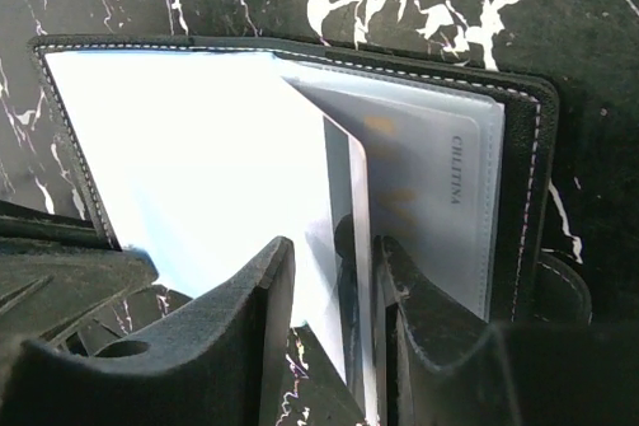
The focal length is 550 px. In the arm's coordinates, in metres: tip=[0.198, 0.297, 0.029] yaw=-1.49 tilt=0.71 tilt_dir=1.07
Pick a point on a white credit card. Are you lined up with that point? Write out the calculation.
White credit card: at (353, 206)
Spot straight below the gripper: (342, 239)
Gap right in the picture ≈ 0.003 m
Gap up in the picture ≈ 0.011 m
Picture right, in the arm's axes = (cos(yaw), sin(yaw)) = (cos(-1.49), sin(-1.49)) = (0.081, -0.997)
Picture up, in the arm's axes = (-sin(yaw), cos(yaw)) = (0.997, 0.081)
Move = gap right × picture right + gap up × picture up = 0.003 × (0.081, -0.997) + 0.011 × (0.997, 0.081) = (0.011, -0.002) m
Target = tip + move = (0.198, 0.297) + (0.011, -0.002) = (0.209, 0.295) m
Length of the move = √(0.011² + (-0.002)²) = 0.011 m
Lined up (within 0.02 m)? 0.011 < 0.02, so yes
